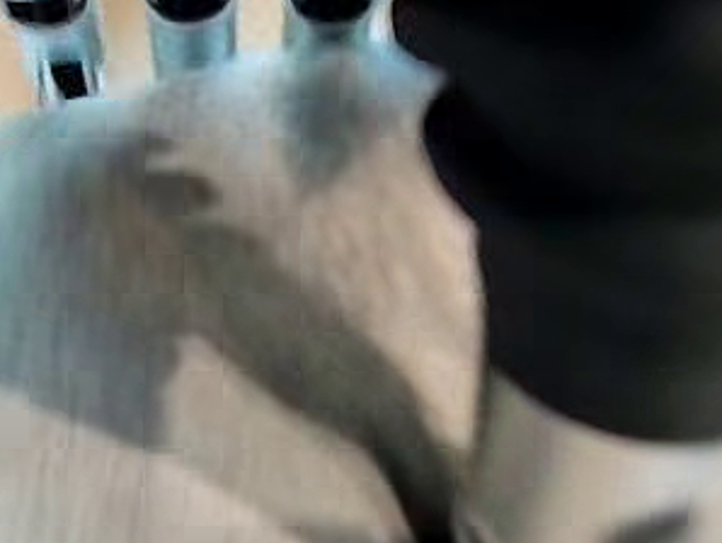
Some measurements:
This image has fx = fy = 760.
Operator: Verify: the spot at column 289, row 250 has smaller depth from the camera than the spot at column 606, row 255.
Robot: no
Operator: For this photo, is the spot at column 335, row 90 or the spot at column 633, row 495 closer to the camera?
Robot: the spot at column 633, row 495
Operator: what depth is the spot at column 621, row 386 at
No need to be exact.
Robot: roughly 77mm
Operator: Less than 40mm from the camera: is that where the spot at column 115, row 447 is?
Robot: no
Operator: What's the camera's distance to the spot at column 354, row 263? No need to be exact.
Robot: roughly 106mm
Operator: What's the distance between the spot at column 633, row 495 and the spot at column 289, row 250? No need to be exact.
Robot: roughly 54mm
